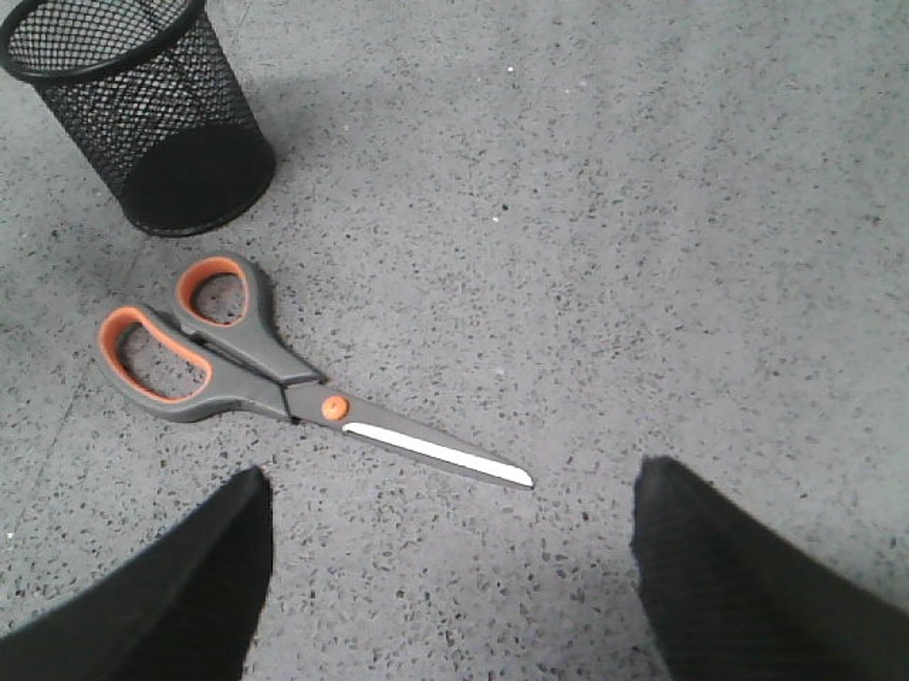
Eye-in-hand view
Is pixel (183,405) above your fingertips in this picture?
Yes.

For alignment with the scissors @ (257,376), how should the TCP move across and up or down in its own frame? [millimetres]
80 millimetres to the left, 47 millimetres down.

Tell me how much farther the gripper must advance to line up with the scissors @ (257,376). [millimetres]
Approximately 158 millimetres.

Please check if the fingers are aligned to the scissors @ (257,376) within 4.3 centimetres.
No.

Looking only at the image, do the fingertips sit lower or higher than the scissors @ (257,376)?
Lower.

